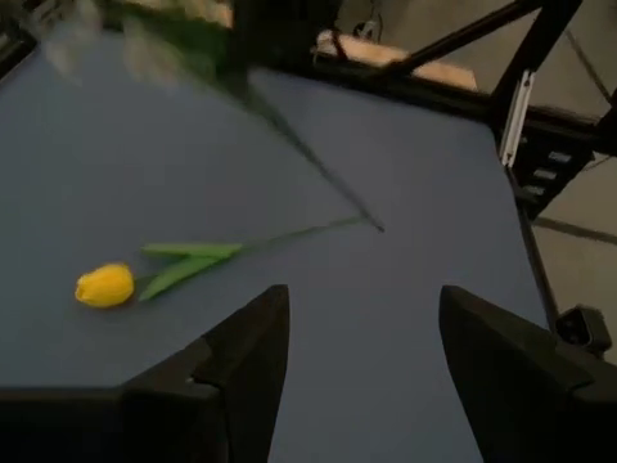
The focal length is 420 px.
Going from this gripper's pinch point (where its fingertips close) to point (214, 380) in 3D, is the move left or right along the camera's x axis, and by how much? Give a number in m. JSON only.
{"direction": "left", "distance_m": 0.030}

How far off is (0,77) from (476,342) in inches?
26.54

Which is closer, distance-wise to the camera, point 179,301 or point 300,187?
point 179,301

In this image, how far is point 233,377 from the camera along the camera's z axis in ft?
0.207

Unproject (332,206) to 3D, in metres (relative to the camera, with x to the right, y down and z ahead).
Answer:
(0.031, -0.031, 0.524)

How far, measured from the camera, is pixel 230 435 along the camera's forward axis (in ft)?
0.207

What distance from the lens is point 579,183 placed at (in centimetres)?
213.0

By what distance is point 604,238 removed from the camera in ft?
6.178

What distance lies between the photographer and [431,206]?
55.8cm

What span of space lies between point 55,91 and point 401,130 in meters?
0.488

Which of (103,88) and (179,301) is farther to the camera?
(103,88)

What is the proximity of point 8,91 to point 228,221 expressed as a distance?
0.337m

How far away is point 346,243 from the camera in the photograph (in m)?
0.490

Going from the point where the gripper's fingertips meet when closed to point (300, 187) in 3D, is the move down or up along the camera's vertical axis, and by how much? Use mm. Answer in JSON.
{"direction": "up", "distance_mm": 77}

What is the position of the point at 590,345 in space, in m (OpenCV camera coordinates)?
(0.292, 0.117, 0.409)

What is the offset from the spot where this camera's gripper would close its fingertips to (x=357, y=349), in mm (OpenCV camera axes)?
(33, 96, 299)

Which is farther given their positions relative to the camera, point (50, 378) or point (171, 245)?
point (171, 245)

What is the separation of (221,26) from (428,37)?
9.594ft

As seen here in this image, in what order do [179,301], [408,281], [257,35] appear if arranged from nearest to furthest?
[257,35]
[179,301]
[408,281]

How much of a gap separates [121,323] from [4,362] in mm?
88

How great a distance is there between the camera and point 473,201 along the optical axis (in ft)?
1.905

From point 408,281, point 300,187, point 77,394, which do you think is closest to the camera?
point 77,394

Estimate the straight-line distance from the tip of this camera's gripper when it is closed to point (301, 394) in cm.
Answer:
29.1

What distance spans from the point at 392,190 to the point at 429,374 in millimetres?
253

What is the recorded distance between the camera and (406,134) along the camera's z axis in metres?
0.651

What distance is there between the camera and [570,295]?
1620mm

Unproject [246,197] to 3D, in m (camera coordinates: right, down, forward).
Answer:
(-0.074, -0.041, 0.506)
